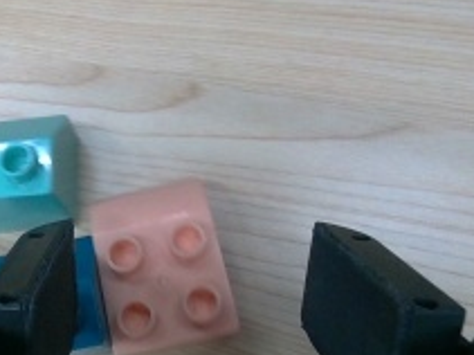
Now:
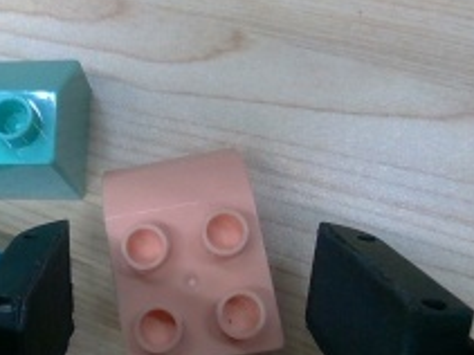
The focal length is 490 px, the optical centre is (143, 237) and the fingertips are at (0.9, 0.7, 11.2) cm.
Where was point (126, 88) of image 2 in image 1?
[107, 135]
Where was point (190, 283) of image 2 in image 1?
[161, 281]
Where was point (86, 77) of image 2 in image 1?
[74, 128]
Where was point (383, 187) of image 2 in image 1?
[322, 196]
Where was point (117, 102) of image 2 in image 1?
[100, 146]
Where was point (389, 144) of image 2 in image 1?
[324, 162]
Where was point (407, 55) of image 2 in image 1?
[330, 90]
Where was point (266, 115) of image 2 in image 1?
[221, 147]
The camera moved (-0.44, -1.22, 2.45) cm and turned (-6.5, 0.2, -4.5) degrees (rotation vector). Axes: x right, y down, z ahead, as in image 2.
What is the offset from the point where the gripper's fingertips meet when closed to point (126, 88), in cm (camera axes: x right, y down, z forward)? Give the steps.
Same point in image 1: (107, 135)
Lens distortion: small
With the camera's turn undone = (107, 135) rotated by (6.5, -0.2, 4.5) degrees = (115, 73)
Disparity in y = 73 - 88 = -15 px
Pixels from centre = 73 - 237 = -164 px
Depth = (focal length * move down - pixels from centre * move ahead) / disparity = (490 * (-1.22) - (-164) * 2.45) / (-15) = (-597.8 - (-401.8)) / (-15) = -196 / (-15) = 13.1 cm
Right of the camera = (x - centre x) * depth / focal length = (126 - 143) * 13.1 / 490 = -0.5 cm
Down from the camera = (y - centre y) * depth / focal length = (88 - 237) * 13.1 / 490 = -4.0 cm
Offset = (right, down, depth) - fingertips = (-0.5, -4.0, 13.1) - (0.9, 0.7, 11.2) = (-1.4, -4.7, 1.9) cm
Between the fingers? no
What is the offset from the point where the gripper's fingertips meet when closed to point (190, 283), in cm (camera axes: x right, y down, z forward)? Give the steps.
Same point in image 1: (161, 281)
Lens distortion: small
With the camera's turn undone = (161, 281) rotated by (6.5, -0.2, 4.5) degrees = (158, 227)
Disparity in y = 227 - 283 = -56 px
Pixels from centre = 227 - 237 = -10 px
Depth = (focal length * move down - pixels from centre * move ahead) / disparity = (490 * (-1.22) - (-10) * 2.45) / (-56) = (-597.8 - (-24.5)) / (-56) = -573.3 / (-56) = 10.2 cm
Right of the camera = (x - centre x) * depth / focal length = (190 - 143) * 10.2 / 490 = 1.0 cm
Down from the camera = (y - centre y) * depth / focal length = (283 - 237) * 10.2 / 490 = 1.0 cm
Offset = (right, down, depth) - fingertips = (1.0, 1.0, 10.2) - (0.9, 0.7, 11.2) = (0.1, 0.3, -1.0) cm
Between the fingers? yes
